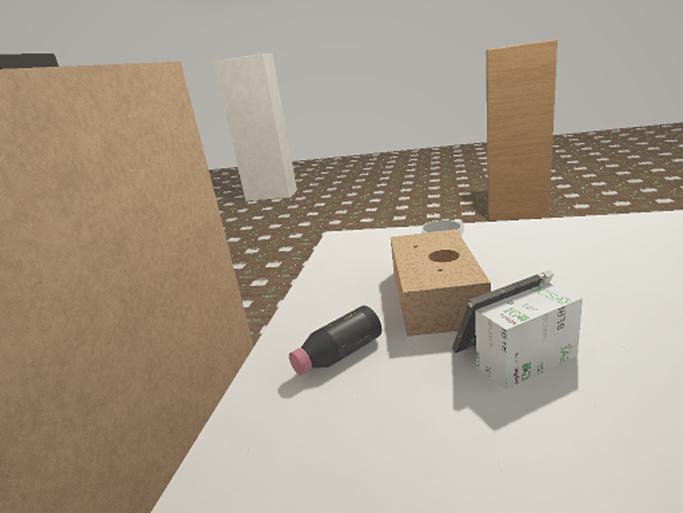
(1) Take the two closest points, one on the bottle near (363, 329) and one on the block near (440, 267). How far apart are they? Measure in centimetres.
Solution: 3.4 cm
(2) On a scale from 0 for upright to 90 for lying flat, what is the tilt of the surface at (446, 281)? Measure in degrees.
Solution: 88 degrees
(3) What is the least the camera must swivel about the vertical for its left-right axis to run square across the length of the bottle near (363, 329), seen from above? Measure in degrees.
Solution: 55 degrees
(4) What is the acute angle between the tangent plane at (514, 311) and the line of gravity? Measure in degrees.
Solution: 90 degrees
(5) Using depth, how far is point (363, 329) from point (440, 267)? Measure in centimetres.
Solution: 14.7 cm
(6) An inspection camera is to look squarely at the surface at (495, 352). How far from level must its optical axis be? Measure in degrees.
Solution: 0 degrees
